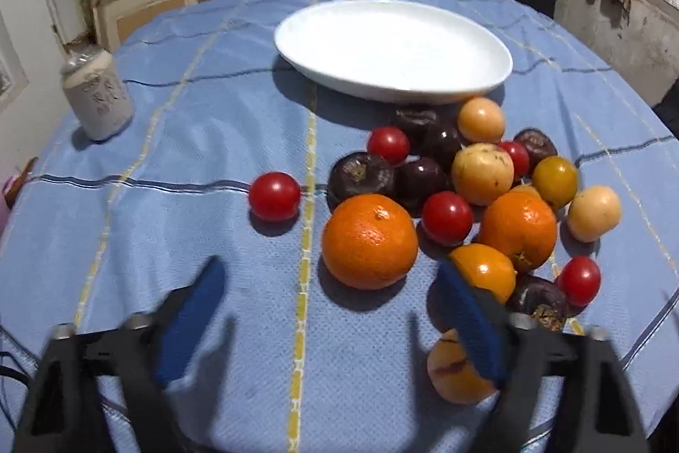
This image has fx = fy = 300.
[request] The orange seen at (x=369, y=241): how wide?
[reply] roughly 0.045 m
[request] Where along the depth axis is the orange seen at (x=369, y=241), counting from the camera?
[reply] roughly 0.126 m
